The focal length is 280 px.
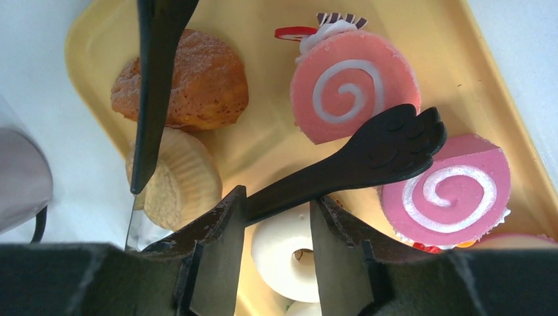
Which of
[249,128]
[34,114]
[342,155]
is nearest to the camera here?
[342,155]

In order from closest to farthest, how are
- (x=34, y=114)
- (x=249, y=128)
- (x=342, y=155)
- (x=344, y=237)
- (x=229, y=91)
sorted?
1. (x=344, y=237)
2. (x=342, y=155)
3. (x=229, y=91)
4. (x=249, y=128)
5. (x=34, y=114)

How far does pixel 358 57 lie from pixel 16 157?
0.263m

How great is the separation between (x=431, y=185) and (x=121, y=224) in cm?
23.9

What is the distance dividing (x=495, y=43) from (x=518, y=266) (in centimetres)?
15.4

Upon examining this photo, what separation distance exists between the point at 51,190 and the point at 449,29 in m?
0.319

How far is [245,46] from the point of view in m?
0.173

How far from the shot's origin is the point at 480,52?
0.145 meters

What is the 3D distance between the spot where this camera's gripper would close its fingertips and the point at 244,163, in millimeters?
54

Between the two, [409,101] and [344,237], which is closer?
[344,237]

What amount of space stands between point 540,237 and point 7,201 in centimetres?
34.6

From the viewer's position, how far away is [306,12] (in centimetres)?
15.9

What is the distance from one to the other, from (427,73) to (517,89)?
46 mm

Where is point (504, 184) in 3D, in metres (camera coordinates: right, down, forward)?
(0.103, 0.012, 0.130)

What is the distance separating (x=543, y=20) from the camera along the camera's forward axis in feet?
0.447

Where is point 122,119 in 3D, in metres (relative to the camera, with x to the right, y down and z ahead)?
(-0.118, -0.029, 0.209)

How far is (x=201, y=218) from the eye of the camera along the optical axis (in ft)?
0.320

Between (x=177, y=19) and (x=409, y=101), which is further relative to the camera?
(x=409, y=101)

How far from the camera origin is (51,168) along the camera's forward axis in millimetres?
242

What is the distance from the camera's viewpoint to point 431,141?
0.347 ft

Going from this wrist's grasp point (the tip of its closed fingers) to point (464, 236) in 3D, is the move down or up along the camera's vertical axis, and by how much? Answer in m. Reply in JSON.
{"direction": "down", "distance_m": 0.022}

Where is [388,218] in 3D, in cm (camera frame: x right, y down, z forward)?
(5.6, 3.1, 14.8)

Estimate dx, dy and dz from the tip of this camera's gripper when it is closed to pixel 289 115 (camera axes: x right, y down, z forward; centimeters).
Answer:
(0.6, -4.4, 3.0)

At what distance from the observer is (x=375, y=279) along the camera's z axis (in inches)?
1.93

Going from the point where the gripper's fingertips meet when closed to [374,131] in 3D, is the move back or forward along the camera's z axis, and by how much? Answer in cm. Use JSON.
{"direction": "back", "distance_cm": 2.8}

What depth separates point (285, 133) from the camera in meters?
0.184

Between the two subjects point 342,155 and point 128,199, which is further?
point 128,199
